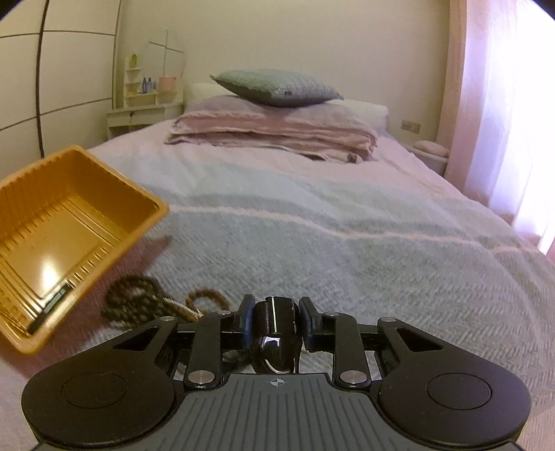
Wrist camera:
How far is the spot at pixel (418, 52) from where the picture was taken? ~142.2 centimeters
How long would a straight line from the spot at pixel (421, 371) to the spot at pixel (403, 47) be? ~228.7 centimeters
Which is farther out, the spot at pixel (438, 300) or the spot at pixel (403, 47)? the spot at pixel (403, 47)
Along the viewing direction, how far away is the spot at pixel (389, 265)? ~32.1 centimeters
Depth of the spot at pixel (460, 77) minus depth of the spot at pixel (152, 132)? ~20.7 centimeters
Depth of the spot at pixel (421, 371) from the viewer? ~5.4 centimeters
